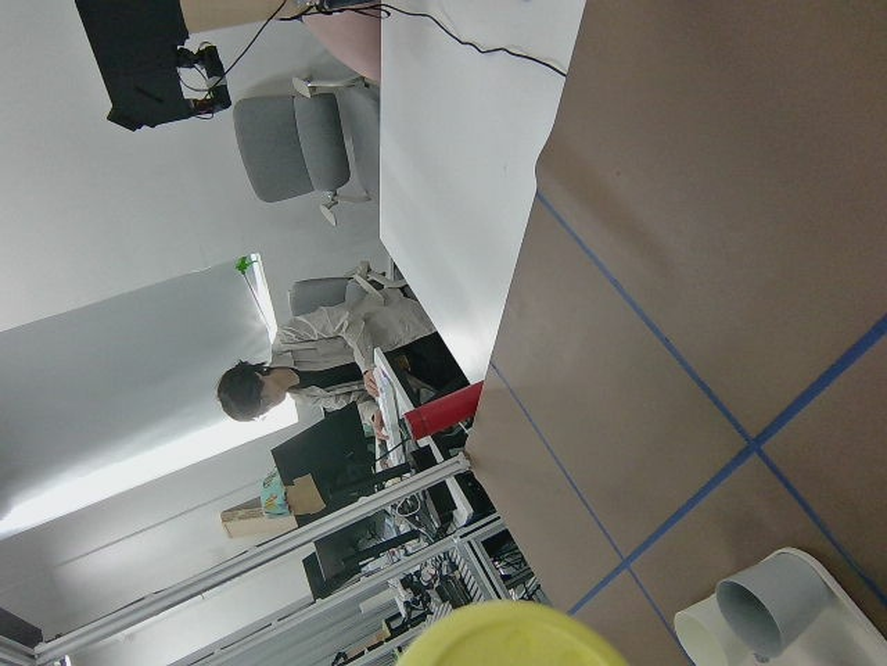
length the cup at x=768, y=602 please Roughly 0.096 meters
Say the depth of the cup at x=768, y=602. Roughly 0.569 meters
